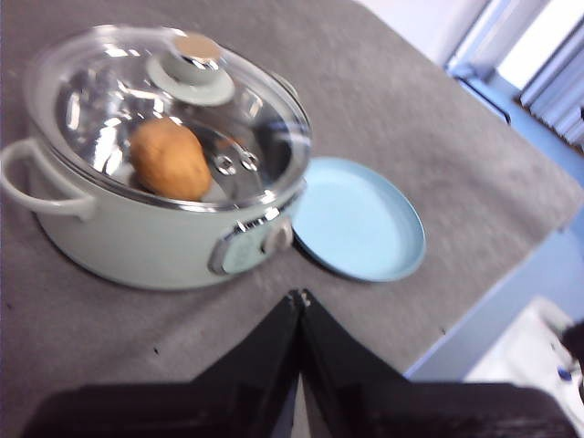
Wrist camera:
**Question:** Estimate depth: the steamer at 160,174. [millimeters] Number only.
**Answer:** 372

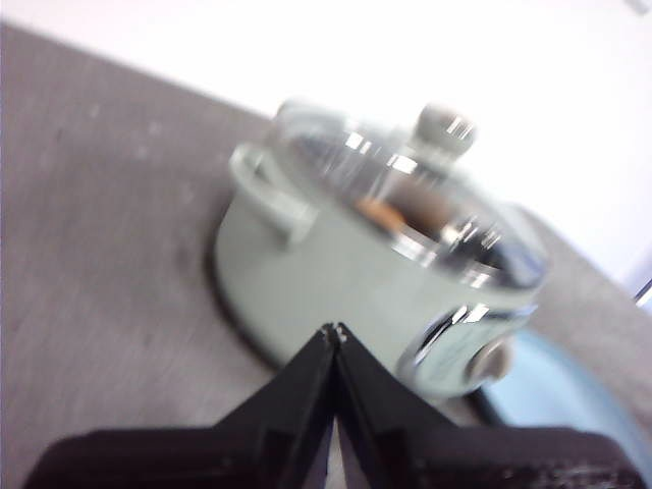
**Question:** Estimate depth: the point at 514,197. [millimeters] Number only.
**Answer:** 1080

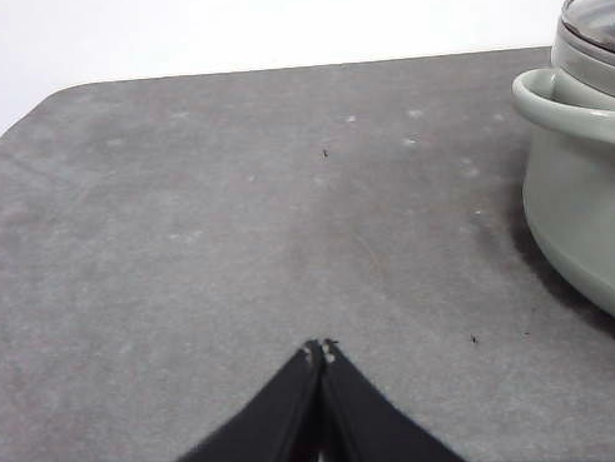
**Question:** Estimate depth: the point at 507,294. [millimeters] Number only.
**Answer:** 327

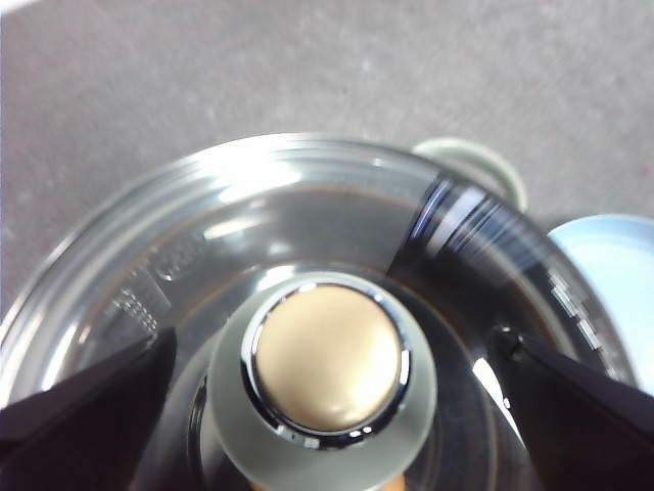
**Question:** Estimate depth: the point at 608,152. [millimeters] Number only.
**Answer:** 418

